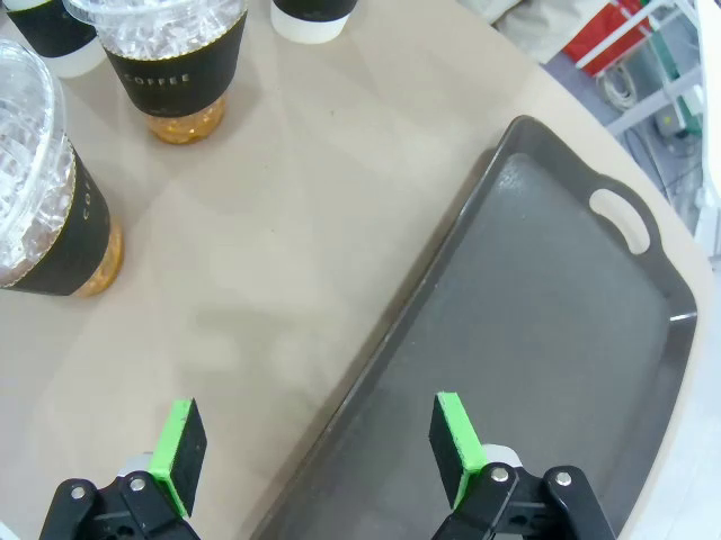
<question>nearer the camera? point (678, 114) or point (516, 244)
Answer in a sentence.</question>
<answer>Point (516, 244) is in front.</answer>
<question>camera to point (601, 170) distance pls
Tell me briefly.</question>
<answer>Roughly 34.3 cm.</answer>
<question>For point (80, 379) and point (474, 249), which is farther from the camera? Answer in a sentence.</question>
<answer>That would be point (474, 249).</answer>
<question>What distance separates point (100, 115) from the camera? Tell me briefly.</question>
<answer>23.2 cm, roughly.</answer>
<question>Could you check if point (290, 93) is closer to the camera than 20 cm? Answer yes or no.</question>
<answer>no</answer>
